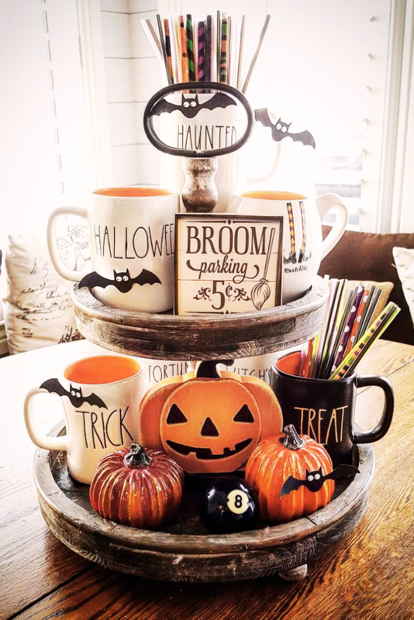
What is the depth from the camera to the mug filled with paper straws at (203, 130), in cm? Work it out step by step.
Opposite edges: (208, 15), (208, 212)
True size across the line of sight ≈ 24.4 cm
Apparent size = 212 − 15 = 197 px
Focal length ≈ 530 px
Depth = focal length × true size ÷ apparent size = 530 × 24.4 ÷ 197 = 65.6 cm
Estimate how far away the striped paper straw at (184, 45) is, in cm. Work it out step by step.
Opposite edges: (182, 16), (185, 82)
True size across the line of sight ≈ 7.7 cm
Apparent size = √((185 − 182)² + (82 − 16)²) = 66 px
Depth = focal length × true size ÷ apparent size = 530 × 7.7 ÷ 66 = 61.8 cm
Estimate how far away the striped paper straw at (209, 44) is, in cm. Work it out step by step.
Opposite edges: (209, 15), (208, 82)
True size across the line of sight ≈ 7.7 cm
Apparent size = √((209 − 208)² + (82 − 15)²) = 67 px
Depth = focal length × true size ÷ apparent size = 530 × 7.7 ÷ 67 = 60.9 cm
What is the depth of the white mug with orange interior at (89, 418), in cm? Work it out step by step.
Opposite edges: (88, 357), (88, 485)
True size across the line of sight ≈ 16.0 cm
Apparent size = 485 − 357 = 128 px
Depth = focal length × true size ÷ apparent size = 530 × 16.0 ÷ 128 = 66.2 cm
